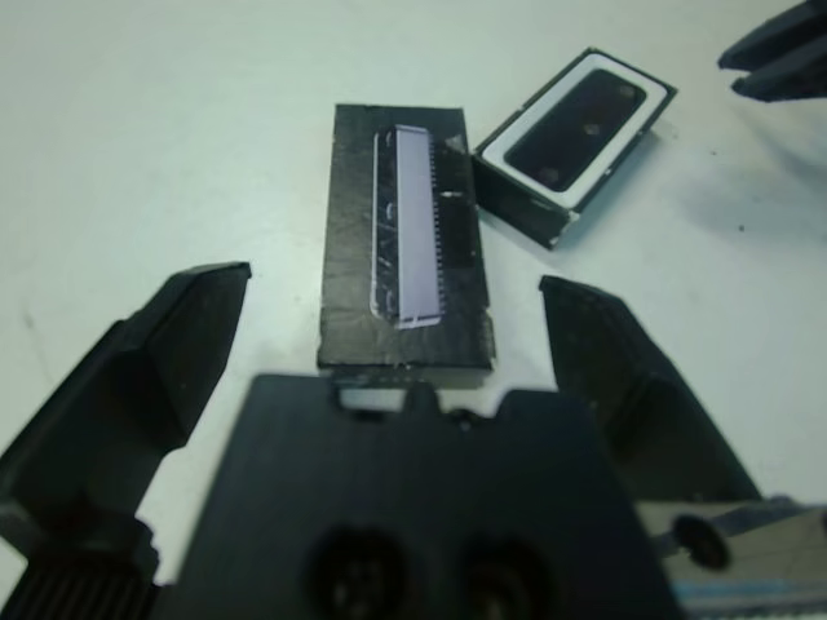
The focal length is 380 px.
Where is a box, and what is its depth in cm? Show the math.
Location: (406, 319)
Opposite edges: (326, 243), (481, 250)
Apparent span = sqrt((481 - 326)**2 + (250 - 243)**2) = 155 px
Real span ~ 5.2 cm
Distance = focal length * real span / apparent span = 380 * 5.2 / 155 = 12.7 cm
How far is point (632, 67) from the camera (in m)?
0.183
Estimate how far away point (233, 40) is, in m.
0.208
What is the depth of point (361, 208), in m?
0.134
